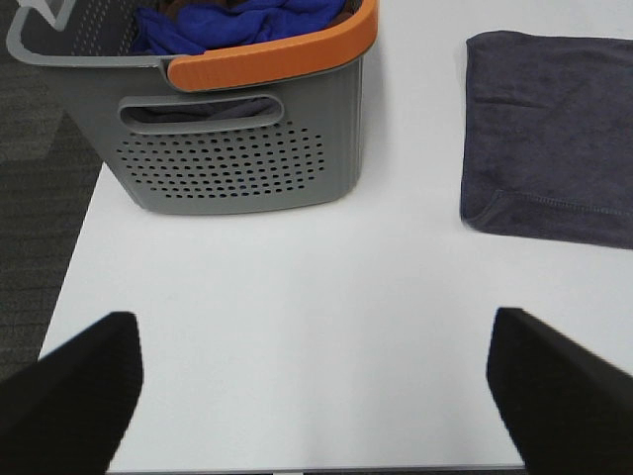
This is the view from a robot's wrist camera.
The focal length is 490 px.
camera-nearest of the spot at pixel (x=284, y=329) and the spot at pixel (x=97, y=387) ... The spot at pixel (x=97, y=387).
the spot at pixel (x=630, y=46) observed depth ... 568 millimetres.
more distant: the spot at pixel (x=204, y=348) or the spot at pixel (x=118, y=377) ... The spot at pixel (x=204, y=348).
